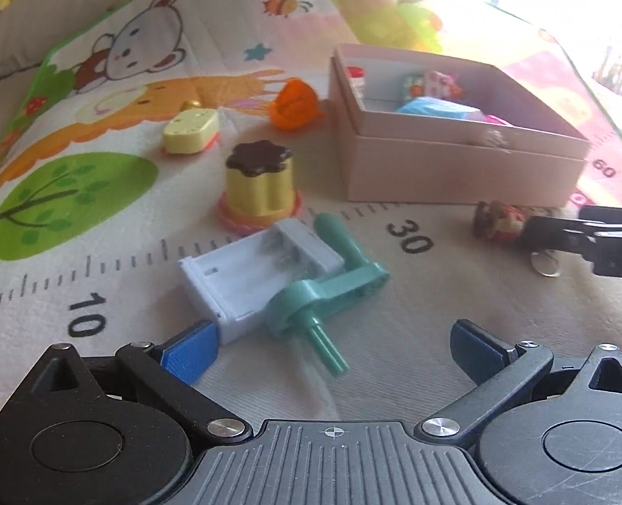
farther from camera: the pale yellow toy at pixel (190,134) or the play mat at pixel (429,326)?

the pale yellow toy

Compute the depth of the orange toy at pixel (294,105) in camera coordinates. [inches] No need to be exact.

about 13 in

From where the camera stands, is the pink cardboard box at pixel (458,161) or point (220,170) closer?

the pink cardboard box at pixel (458,161)

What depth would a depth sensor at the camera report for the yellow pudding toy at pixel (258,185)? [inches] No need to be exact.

about 8 in

